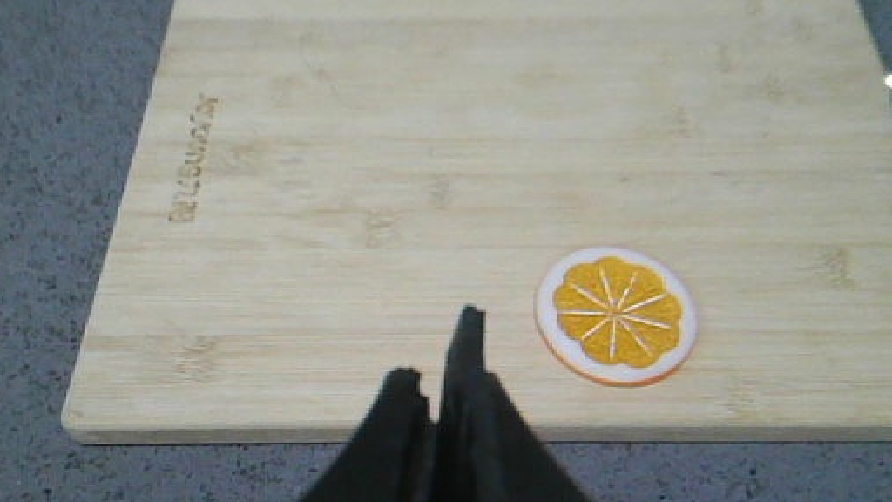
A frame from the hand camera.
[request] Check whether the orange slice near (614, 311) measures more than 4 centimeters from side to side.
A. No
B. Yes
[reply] B. Yes
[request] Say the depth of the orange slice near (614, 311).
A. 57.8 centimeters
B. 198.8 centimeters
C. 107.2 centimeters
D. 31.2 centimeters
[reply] D. 31.2 centimeters
